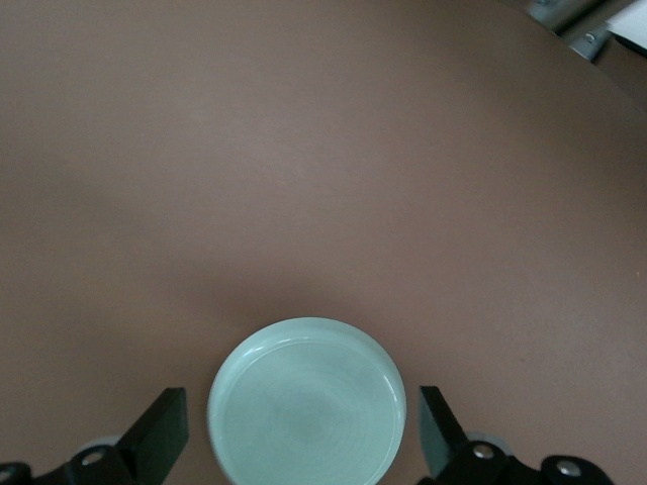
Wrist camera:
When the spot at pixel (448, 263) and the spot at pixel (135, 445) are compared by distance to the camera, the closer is the spot at pixel (135, 445).
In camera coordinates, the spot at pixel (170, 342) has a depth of 34.9 cm.
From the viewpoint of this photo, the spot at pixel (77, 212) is 33.5 cm away.
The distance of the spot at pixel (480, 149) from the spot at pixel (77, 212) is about 36.2 cm.
